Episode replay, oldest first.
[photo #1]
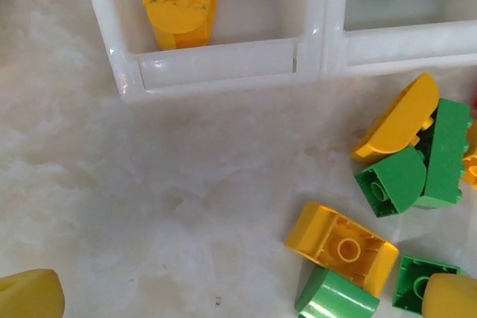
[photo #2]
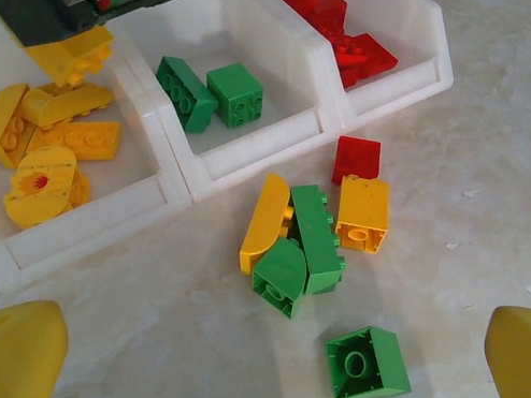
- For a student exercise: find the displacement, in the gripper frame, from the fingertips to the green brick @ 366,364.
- 4.8 cm right; 11.6 cm down; 8.6 cm forward
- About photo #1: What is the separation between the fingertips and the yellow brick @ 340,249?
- ~13.0 cm
